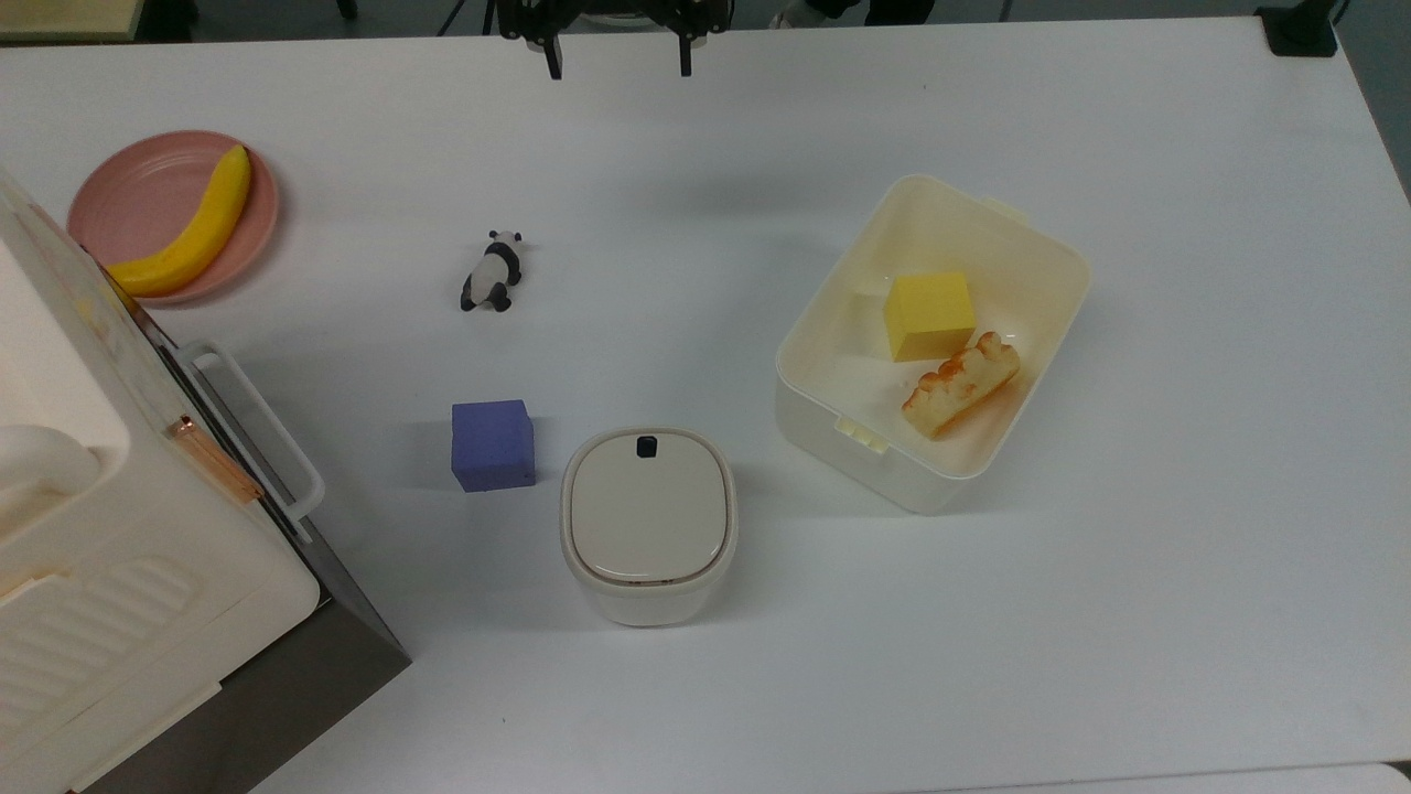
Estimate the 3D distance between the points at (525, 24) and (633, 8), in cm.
8.0
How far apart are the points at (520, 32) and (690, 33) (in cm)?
11.5
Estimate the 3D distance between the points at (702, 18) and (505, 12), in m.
0.13
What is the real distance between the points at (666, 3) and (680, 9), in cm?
2.4
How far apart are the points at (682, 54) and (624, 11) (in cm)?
5.6
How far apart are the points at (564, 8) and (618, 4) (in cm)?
3.5
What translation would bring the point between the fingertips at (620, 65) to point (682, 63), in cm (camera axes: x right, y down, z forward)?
4.6, 0.4, -1.7
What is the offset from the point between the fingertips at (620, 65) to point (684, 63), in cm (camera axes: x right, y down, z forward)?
4.6, 0.4, -1.7
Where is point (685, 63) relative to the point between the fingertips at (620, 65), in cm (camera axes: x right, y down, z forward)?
4.7, 0.4, -1.7
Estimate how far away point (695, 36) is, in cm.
66.4
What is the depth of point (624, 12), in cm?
64.4
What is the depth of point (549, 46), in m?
0.67
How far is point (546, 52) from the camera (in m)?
0.68
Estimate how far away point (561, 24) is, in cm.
64.6
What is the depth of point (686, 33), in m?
0.66
